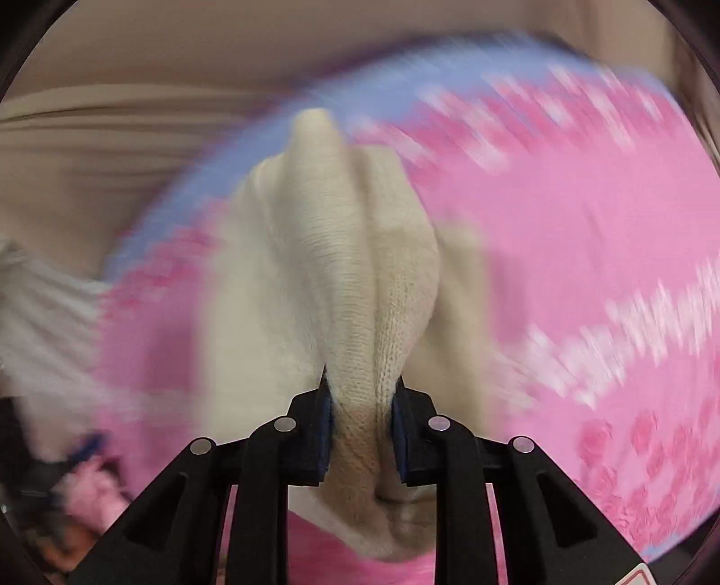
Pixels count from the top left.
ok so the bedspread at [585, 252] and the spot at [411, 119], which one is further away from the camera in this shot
The spot at [411, 119] is deeper.
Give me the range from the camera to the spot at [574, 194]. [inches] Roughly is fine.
The spot at [574, 194] sits about 8 in away.
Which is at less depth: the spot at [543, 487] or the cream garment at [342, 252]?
The closer one is the spot at [543, 487].
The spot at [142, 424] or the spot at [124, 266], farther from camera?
The spot at [124, 266] lies farther out.
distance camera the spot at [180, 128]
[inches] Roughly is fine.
The spot at [180, 128] sits about 15 in away.
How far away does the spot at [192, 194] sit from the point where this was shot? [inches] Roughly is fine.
The camera is 18 in from the spot at [192, 194].
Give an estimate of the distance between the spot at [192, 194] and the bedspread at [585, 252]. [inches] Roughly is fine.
Straight line: 25 in.
